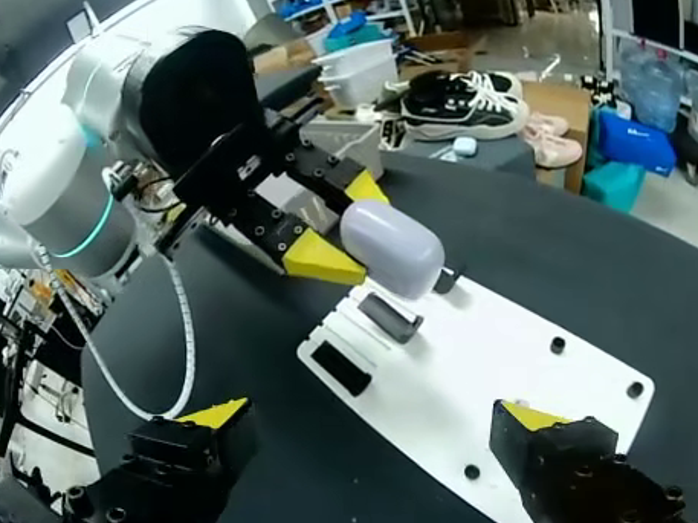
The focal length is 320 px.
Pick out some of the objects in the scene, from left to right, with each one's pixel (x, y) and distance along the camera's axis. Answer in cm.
1. cardboard box: [298, 52], 183.1 cm
2. white plastic bin: [349, 61], 138.8 cm
3. black sneaker: [437, 113], 63.3 cm
4. pink sneaker: [552, 152], 67.9 cm
5. cardboard box: [570, 103], 86.3 cm
6. teal plastic bin: [616, 185], 85.3 cm

